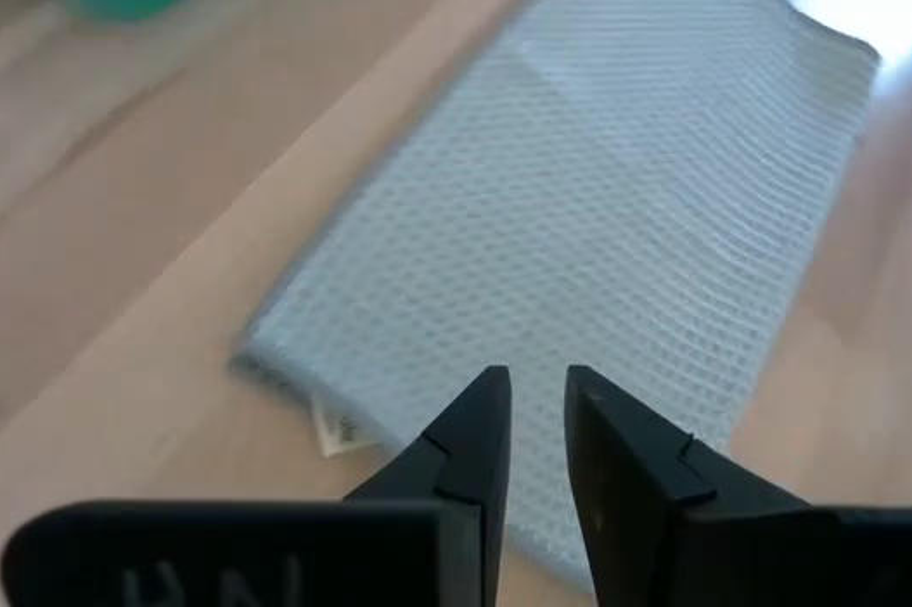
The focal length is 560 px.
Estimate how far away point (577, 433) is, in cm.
9.2
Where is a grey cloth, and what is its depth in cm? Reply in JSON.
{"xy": [582, 223], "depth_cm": 25.8}
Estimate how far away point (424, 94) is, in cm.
24.2
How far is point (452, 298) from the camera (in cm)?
22.8
